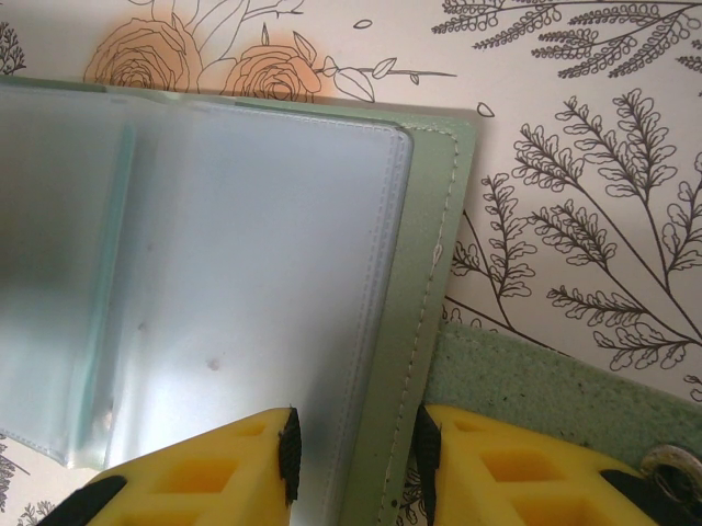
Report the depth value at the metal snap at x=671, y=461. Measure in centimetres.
It's roughly 7.9 centimetres from the lens.
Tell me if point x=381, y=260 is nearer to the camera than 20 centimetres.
Yes
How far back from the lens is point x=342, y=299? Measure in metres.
Depth: 0.094 metres.
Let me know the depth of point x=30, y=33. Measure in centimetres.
13.1 centimetres or so.
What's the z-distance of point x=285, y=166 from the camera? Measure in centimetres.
Point x=285, y=166 sits about 9.8 centimetres away.
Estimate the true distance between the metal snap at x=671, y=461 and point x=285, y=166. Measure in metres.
0.098 metres or so.
